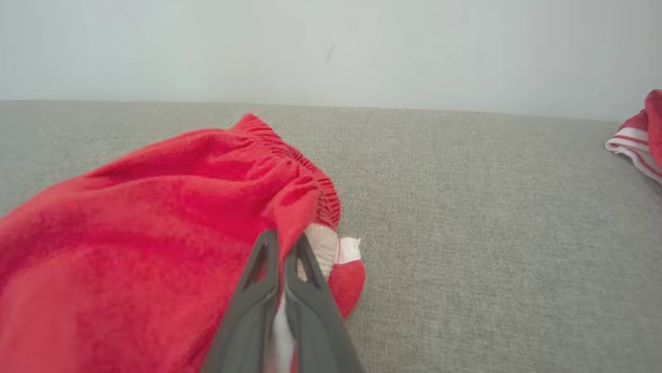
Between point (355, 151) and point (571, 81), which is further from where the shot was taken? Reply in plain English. The more distant is point (571, 81).
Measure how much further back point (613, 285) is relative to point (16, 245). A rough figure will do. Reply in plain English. Approximately 34 mm.
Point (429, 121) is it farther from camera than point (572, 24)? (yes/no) No
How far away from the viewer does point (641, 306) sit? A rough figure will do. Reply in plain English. About 148 mm.
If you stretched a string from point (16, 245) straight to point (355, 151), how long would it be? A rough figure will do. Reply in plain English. 207 mm or so.
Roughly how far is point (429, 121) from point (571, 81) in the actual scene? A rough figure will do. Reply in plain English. Around 232 mm.
